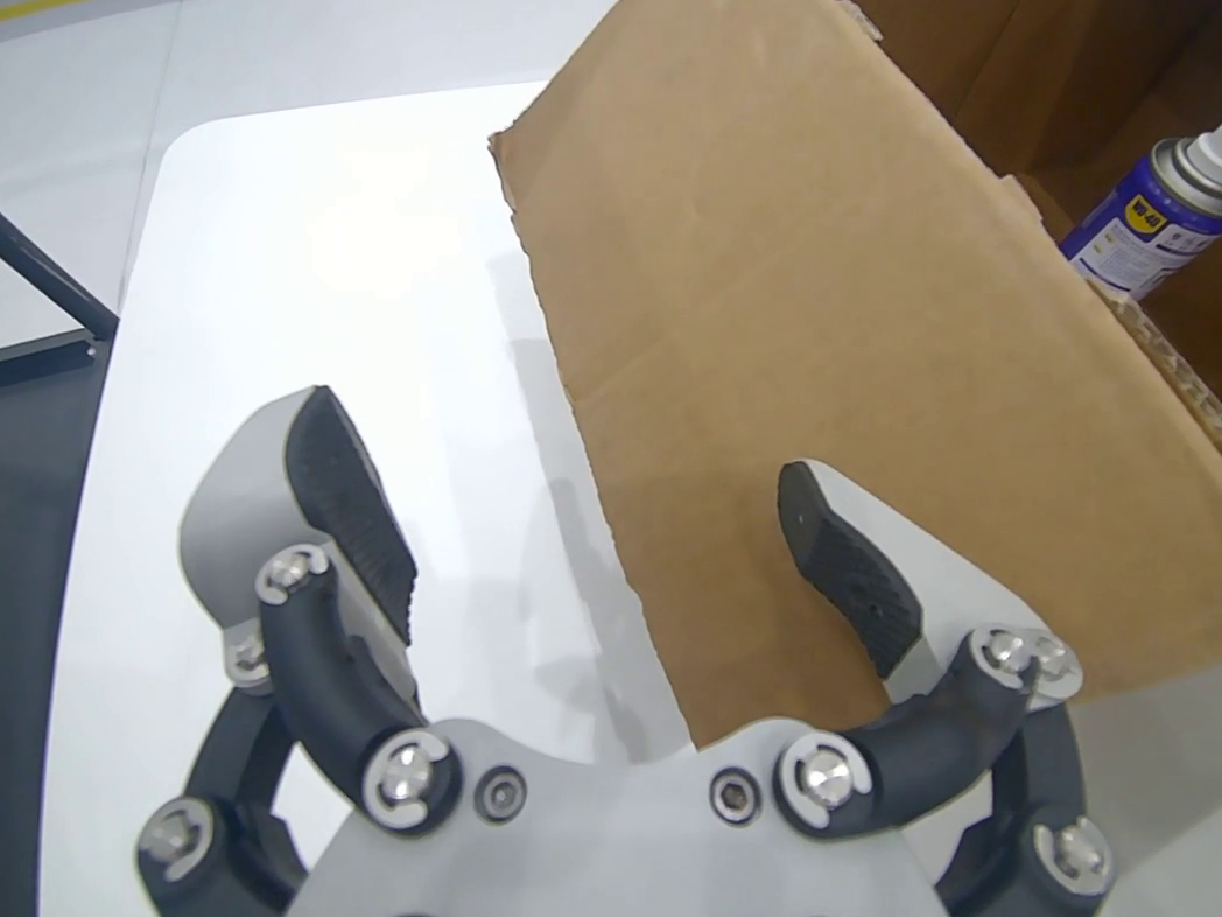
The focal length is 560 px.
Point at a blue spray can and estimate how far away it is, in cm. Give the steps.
Location: (1167, 211)
Endpoints: (1134, 164), (1212, 242)
Size in the image = √((1212 - 1134)² + (242 - 164)²) = 110 px
Real size ≈ 4.3 cm
Depth = focal length × real size / size in the image = 560 × 4.3 / 110 = 21.9 cm
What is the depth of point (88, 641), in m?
0.204
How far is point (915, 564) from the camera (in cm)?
8.9
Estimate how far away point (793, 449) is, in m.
0.138
